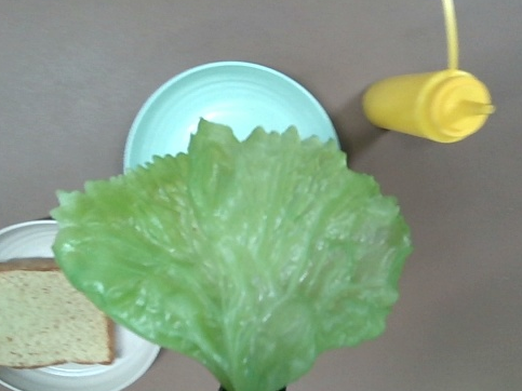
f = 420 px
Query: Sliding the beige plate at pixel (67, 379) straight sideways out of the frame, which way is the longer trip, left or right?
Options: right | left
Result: right
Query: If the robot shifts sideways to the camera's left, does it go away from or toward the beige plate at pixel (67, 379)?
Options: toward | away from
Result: toward
